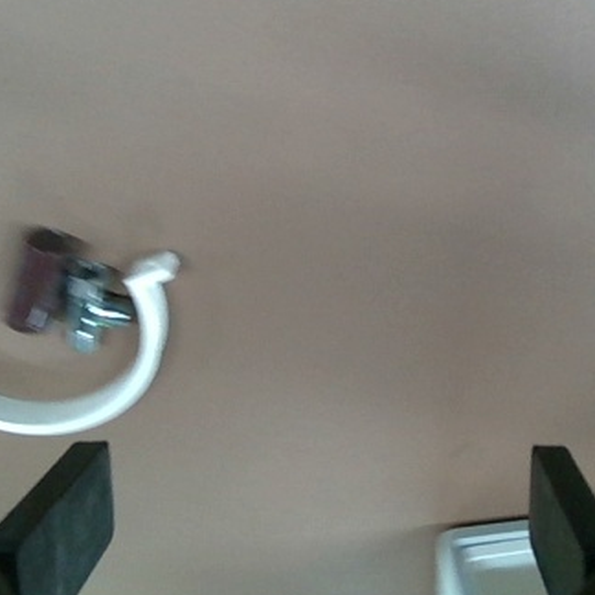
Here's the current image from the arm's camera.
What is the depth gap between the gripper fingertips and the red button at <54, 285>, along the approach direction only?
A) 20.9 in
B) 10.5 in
B
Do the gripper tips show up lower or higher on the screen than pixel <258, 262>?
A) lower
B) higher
A
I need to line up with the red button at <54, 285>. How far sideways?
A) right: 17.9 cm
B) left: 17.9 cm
B
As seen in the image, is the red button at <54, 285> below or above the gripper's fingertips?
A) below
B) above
B
